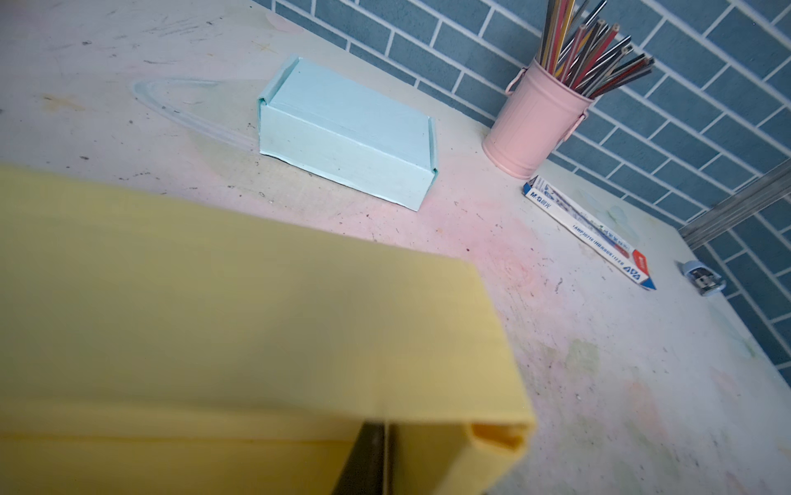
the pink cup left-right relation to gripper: right
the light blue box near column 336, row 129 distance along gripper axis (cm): 19.2
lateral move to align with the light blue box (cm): left by 5.2
